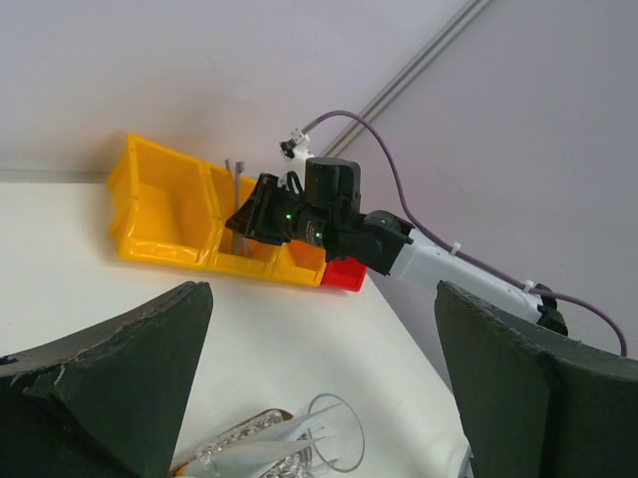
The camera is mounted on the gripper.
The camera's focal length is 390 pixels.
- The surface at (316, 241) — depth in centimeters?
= 51.6
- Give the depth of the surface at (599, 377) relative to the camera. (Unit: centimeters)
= 6.0
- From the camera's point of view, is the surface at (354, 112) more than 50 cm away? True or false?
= true
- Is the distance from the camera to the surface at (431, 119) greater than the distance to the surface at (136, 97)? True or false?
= true
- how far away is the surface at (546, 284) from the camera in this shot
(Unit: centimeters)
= 79.9
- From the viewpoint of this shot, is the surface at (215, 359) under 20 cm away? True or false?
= false
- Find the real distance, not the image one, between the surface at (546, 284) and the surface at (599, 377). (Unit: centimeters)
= 85.5
